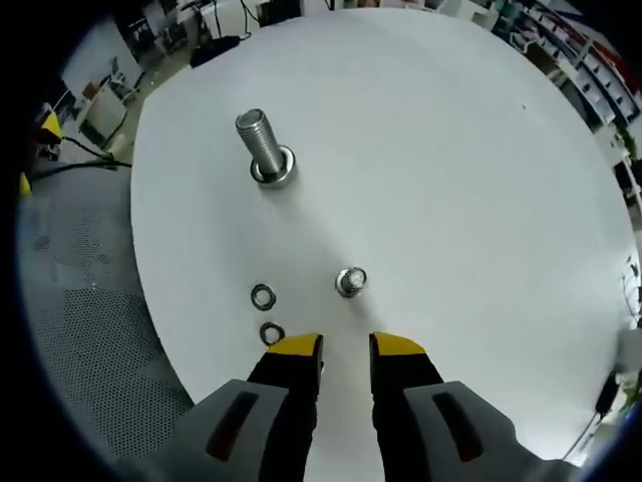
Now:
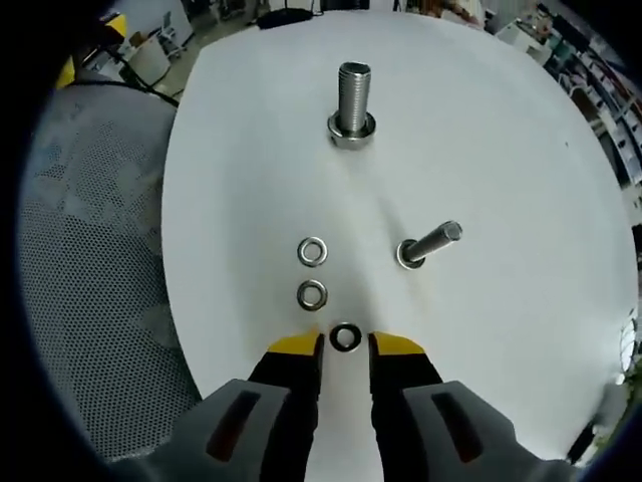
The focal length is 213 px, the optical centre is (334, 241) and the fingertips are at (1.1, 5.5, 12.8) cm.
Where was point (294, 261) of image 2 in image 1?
[249, 307]
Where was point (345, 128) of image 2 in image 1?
[266, 171]
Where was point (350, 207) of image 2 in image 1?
[287, 247]
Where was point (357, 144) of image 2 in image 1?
[282, 182]
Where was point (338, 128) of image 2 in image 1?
[260, 172]
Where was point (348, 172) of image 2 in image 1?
[280, 212]
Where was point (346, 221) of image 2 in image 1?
[286, 262]
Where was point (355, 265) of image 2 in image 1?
[303, 301]
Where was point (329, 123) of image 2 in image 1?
[252, 169]
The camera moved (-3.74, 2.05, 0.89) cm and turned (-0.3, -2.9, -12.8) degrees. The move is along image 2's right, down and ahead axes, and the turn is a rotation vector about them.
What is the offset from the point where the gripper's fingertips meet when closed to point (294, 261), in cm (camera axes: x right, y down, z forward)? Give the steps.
Match in image 1: (249, 307)
Lens distortion: too large to triangulate
Depth by eye ≈ 13.6 cm
Right of the camera = (x - centre x) · depth / focal length = (294 - 334) · 13.6 / 213 = -2.6 cm
Down from the camera = (y - centre y) · depth / focal length = (261 - 241) · 13.6 / 213 = 1.3 cm
From the fingertips = (right, down, depth) - fingertips = (-2.6, 1.3, 13.6) - (1.1, 5.5, 12.8) = (-3.7, -4.2, 0.8) cm
Between the fingers? no
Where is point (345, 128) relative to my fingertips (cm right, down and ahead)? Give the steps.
Match in image 1: (266, 171)
Lens distortion: too large to triangulate
Depth by eye ≈ 13.8 cm
Right of the camera ≈ 0.8 cm
Down from the camera ≈ -8.2 cm
From the fingertips = (right, down, depth) - fingertips = (0.8, -8.2, 13.8) - (1.1, 5.5, 12.8) = (-0.3, -13.7, 1.0) cm
Between the fingers? no
